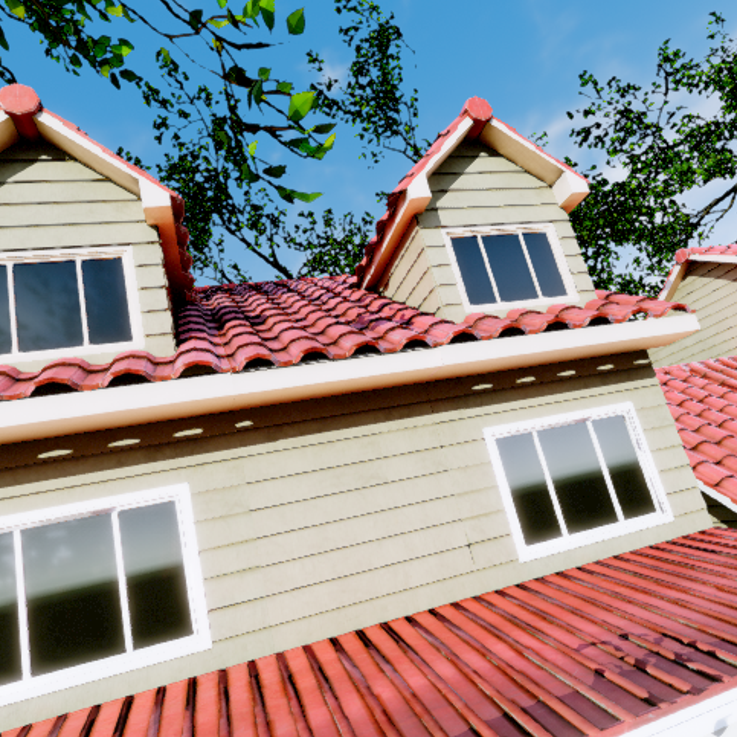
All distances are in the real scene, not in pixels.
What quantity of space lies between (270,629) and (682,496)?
4.75 metres

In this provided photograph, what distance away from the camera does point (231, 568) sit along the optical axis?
13.3 ft

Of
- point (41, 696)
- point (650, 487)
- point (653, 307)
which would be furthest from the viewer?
point (653, 307)

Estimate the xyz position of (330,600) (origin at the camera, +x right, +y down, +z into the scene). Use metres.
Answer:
(-0.35, 2.08, 4.18)

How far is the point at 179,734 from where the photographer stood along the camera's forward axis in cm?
295

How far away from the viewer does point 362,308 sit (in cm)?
608

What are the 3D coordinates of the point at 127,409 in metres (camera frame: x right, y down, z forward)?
(-1.96, 0.34, 3.85)

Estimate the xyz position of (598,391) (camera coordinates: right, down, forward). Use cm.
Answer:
(266, 29, 579)

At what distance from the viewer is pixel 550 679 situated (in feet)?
9.96

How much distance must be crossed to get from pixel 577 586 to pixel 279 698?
2.84 meters

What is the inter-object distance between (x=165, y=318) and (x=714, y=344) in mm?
13292

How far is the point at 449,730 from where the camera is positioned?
2667 millimetres

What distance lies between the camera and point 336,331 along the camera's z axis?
199 inches

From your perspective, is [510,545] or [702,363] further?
[702,363]

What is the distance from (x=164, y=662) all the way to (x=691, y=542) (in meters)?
5.31

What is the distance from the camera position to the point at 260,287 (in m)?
9.00

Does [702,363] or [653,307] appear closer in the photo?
[653,307]

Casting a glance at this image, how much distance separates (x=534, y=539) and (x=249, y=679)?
307 centimetres

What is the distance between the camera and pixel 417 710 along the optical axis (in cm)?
286

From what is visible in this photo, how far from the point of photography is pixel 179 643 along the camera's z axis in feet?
12.4

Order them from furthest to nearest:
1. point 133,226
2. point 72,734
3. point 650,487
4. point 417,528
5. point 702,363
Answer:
point 702,363
point 650,487
point 133,226
point 417,528
point 72,734

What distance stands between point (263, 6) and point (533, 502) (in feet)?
16.3

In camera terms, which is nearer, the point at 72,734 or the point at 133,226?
the point at 72,734
